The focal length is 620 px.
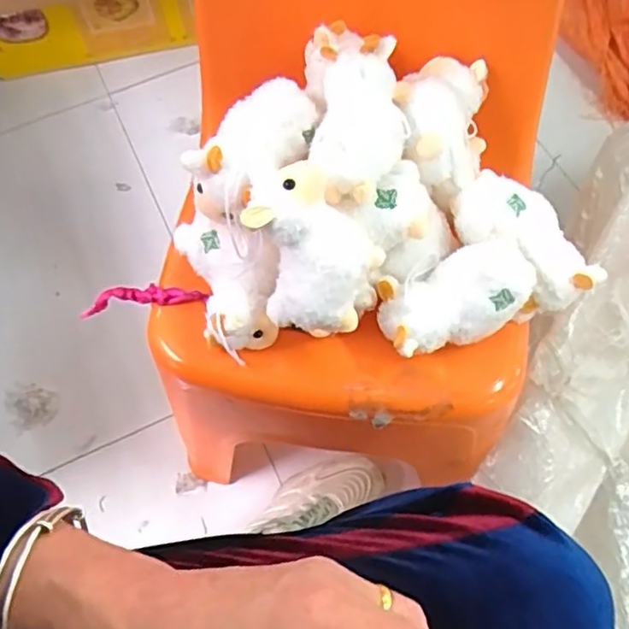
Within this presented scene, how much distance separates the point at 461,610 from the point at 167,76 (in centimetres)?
103.4

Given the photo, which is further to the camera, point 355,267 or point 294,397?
point 294,397

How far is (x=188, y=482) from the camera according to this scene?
2.615 ft

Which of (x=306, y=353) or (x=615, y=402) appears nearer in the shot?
(x=306, y=353)

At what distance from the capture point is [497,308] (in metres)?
0.468

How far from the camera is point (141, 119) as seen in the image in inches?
41.66

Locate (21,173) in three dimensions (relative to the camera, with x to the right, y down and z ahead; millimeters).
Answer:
(-486, -235, 1030)

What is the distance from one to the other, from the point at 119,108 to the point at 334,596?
3.303 feet

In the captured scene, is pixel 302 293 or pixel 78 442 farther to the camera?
pixel 78 442

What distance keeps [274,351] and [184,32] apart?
32.38 inches

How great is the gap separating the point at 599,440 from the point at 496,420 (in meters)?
0.127

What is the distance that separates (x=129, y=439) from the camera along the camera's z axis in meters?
0.820

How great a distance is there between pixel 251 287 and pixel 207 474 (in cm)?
39.9

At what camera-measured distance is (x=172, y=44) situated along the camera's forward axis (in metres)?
1.133

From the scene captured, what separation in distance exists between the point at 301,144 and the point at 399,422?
23.6 centimetres

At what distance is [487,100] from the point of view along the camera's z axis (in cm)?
53.8

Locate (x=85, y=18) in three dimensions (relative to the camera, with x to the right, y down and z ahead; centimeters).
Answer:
(-37.8, -48.8, 102.4)

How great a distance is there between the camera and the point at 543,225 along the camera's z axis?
503 millimetres

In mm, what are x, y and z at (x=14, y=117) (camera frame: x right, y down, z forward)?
(-506, -332, 1045)

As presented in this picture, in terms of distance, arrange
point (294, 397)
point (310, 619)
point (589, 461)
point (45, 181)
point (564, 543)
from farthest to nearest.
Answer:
point (45, 181) → point (589, 461) → point (294, 397) → point (564, 543) → point (310, 619)

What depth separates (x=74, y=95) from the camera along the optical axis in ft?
3.517

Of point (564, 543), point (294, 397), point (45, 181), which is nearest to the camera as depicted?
point (564, 543)

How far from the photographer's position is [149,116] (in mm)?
1054
